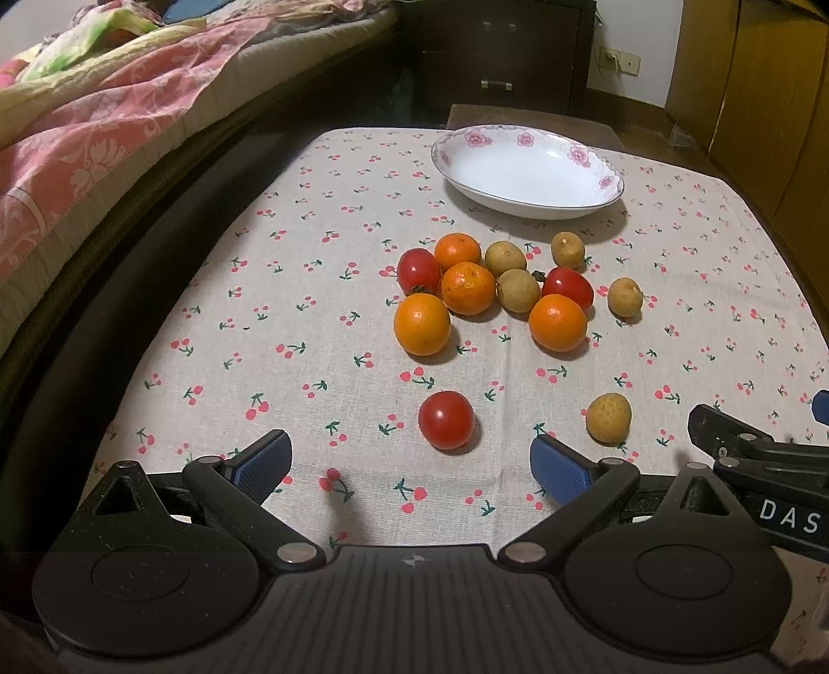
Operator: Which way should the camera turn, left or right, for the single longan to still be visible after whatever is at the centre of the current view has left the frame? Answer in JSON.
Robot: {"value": "right"}
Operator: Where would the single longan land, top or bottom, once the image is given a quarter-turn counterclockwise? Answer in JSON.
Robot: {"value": "top"}
